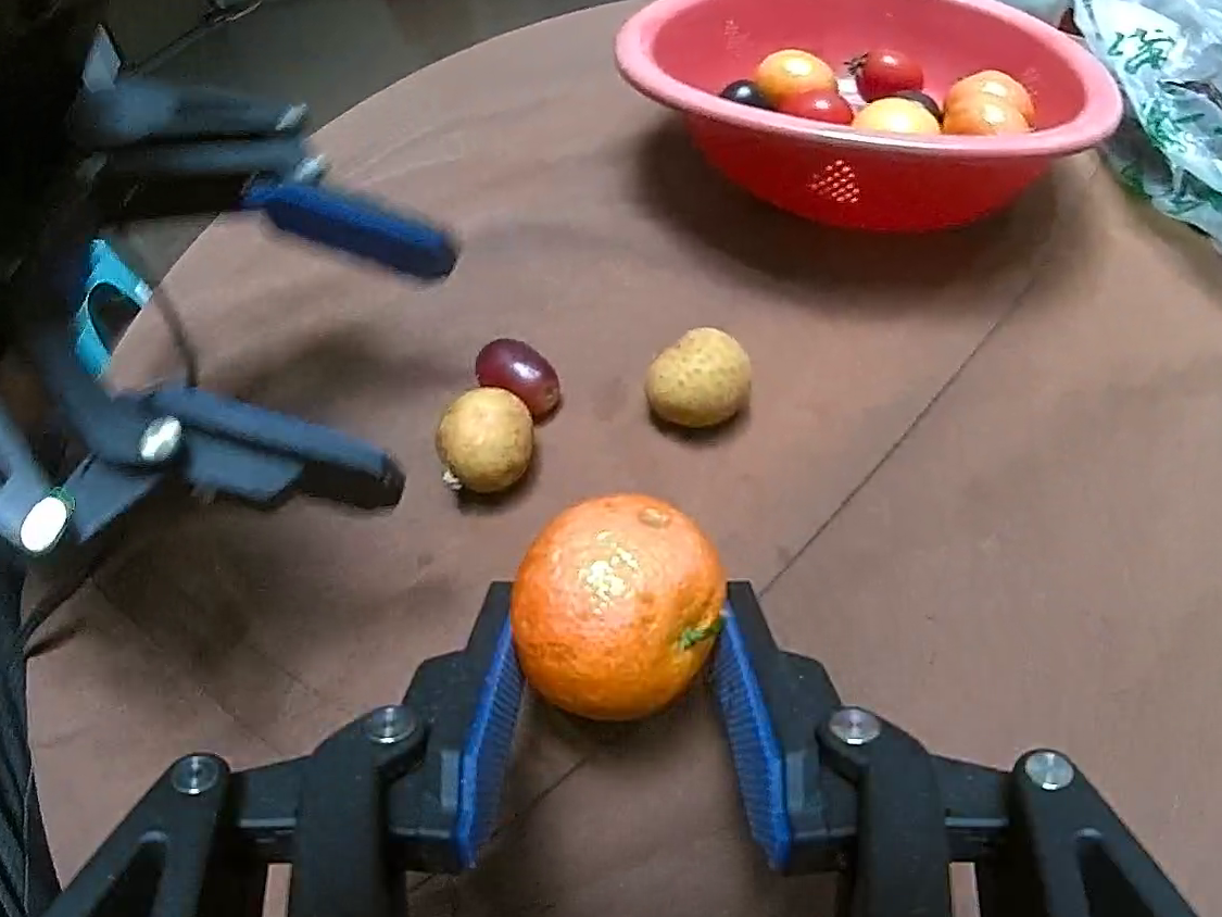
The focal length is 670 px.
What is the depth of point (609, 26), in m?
0.385
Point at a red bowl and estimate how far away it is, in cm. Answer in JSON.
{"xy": [696, 38], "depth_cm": 25.1}
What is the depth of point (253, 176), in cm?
15.0
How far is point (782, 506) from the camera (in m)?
0.158
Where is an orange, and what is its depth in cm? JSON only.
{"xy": [617, 588], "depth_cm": 10.6}
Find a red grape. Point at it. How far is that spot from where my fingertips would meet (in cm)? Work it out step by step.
Where the fingertips would meet: at (623, 614), depth ≈ 12.9 cm
Red grape: at (515, 367), depth ≈ 18.0 cm
Ahead = object depth - fingertip depth = 18.0 - 12.9 = 5.1 cm
Right of the fingertips ≈ -2.9 cm
Down from the fingertips ≈ -5.4 cm
Distance = √(ahead² + right² + down²) = √(5.1² + (-2.9)² + (-5.4)²) = 8.0 cm
